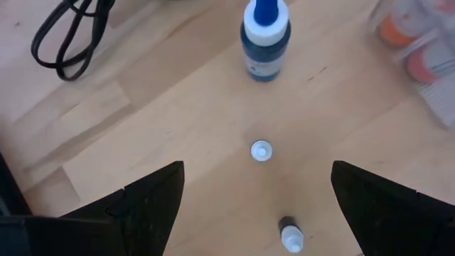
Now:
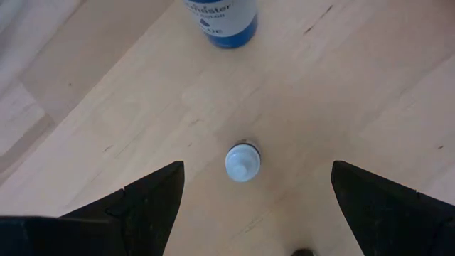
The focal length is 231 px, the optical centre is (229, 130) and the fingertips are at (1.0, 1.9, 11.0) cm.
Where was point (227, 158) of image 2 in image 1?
[254, 146]
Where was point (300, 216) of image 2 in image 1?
[291, 194]
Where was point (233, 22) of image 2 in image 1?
[267, 70]
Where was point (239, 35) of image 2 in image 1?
[269, 76]
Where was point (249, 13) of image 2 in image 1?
[277, 67]
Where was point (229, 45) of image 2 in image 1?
[261, 80]
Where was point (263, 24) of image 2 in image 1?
[283, 71]
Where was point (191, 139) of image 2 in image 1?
[226, 133]
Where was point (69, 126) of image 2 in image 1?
[144, 114]
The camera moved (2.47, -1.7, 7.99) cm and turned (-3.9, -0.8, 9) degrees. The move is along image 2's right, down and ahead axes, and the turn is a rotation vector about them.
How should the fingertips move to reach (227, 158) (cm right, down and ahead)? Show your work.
Same point in image 1: (254, 146)
Lens distortion: small
Without the rotation = (254, 146) rotated by (3.9, 0.8, -9) degrees = (258, 126)
Disparity in y = 126 - 158 = -32 px
Pixels from centre = 126 - 130 = -4 px
Depth = (focal length * move down - pixels from centre * move ahead) / disparity = (231 * (-1.7) - (-4) * 7.99) / (-32) = (-392.7 - (-31.96)) / (-32) = -360.74 / (-32) = 11.3 cm
Right of the camera = (x - centre x) * depth / focal length = (227 - 229) * 11.3 / 231 = -0.1 cm
Down from the camera = (y - centre y) * depth / focal length = (158 - 130) * 11.3 / 231 = 1.4 cm
Offset = (right, down, depth) - fingertips = (-0.1, 1.4, 11.3) - (1.0, 1.9, 11.0) = (-1.1, -0.5, 0.3) cm
Would the fingertips close on that exact spot? yes
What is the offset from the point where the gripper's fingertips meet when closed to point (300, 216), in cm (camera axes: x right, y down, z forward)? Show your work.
Same point in image 1: (291, 194)
Lens distortion: small
Without the rotation = (291, 194) rotated by (3.9, 0.8, -9) degrees = (301, 167)
Disparity in y = 167 - 216 = -49 px
Pixels from centre = 167 - 130 = 37 px
Depth = (focal length * move down - pixels from centre * move ahead) / disparity = (231 * (-1.7) - 37 * 7.99) / (-49) = (-392.7 - 295.63) / (-49) = -688.33 / (-49) = 14.0 cm
Right of the camera = (x - centre x) * depth / focal length = (300 - 229) * 14.0 / 231 = 4.3 cm
Down from the camera = (y - centre y) * depth / focal length = (216 - 130) * 14.0 / 231 = 5.2 cm
Offset = (right, down, depth) - fingertips = (4.3, 5.2, 14.0) - (1.0, 1.9, 11.0) = (3.3, 3.3, 3.0) cm
Would the fingertips close on that exact spot? no
